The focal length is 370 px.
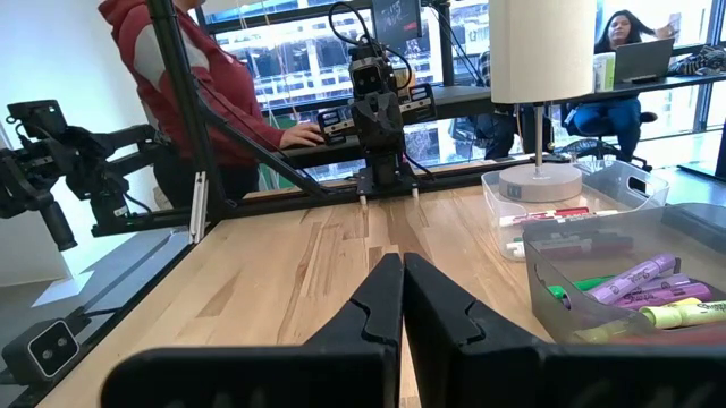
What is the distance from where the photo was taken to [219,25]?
11.622ft

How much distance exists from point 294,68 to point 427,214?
344.9 centimetres

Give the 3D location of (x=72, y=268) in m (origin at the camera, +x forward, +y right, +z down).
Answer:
(2.759, -2.268, 0.478)

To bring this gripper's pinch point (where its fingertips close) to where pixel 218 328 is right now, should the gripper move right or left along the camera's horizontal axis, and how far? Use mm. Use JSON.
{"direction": "left", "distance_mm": 185}

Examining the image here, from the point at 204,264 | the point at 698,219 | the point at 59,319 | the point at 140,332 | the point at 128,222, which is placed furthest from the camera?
the point at 128,222

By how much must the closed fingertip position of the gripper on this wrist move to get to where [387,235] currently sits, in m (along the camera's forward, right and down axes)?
(0.485, 0.017, 0.030)

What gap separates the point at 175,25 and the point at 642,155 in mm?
3995

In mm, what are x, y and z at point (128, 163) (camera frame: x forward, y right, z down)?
(752, -499, -86)

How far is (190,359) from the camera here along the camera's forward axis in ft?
0.113

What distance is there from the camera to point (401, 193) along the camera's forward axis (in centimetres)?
75.0

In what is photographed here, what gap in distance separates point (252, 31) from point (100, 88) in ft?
4.690

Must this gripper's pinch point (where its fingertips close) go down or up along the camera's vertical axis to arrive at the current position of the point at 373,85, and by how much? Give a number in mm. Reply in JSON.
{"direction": "up", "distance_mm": 206}

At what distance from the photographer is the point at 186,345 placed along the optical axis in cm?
39.4

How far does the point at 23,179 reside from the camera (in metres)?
0.569

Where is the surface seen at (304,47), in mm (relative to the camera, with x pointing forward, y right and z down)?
(3634, -654, -1572)

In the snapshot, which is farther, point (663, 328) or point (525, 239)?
point (525, 239)

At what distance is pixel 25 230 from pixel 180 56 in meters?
2.940

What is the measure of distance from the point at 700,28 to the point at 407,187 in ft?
12.704

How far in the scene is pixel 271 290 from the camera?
1.576ft

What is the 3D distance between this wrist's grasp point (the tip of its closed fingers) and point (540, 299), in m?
0.287

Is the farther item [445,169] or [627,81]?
[627,81]

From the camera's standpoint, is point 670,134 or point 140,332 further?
point 670,134

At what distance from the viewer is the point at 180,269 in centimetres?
58.0

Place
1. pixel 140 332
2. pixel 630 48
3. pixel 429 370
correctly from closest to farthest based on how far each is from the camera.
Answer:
pixel 429 370 → pixel 140 332 → pixel 630 48

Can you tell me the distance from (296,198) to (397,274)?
719mm

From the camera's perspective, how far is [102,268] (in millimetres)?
2864

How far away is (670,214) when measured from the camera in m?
0.362
